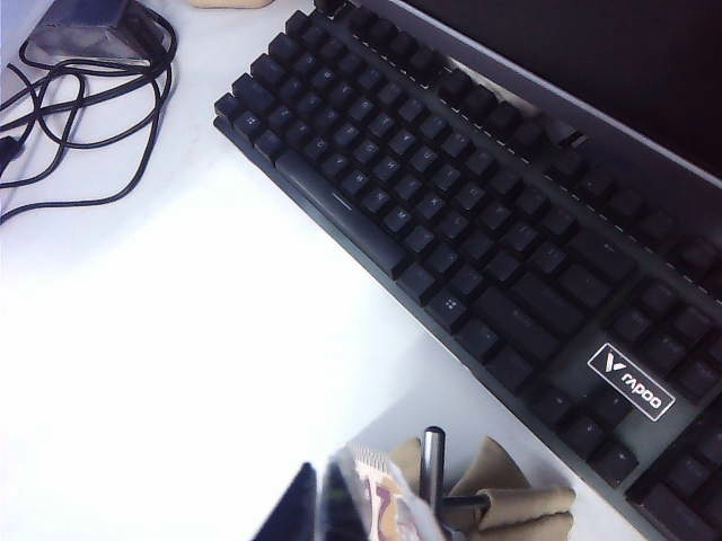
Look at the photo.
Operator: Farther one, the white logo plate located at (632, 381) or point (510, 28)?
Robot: the white logo plate located at (632, 381)
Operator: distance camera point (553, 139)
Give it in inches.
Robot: approx. 11.8 inches
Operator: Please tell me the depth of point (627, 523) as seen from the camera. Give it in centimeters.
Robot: approx. 27.8 centimeters
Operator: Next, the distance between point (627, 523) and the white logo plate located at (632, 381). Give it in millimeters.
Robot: approx. 83 millimeters
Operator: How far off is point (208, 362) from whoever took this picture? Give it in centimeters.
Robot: approx. 35.0 centimeters
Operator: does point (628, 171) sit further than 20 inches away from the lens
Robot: nope
